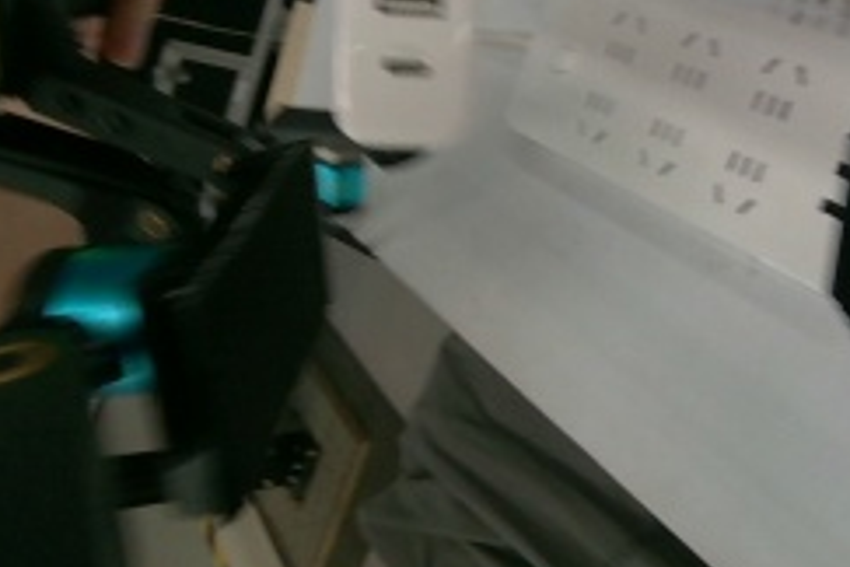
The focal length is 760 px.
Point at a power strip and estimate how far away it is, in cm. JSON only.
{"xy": [701, 99], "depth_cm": 31.8}
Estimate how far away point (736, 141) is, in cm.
30.5
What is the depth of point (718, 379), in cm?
33.0
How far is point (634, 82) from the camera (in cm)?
34.3
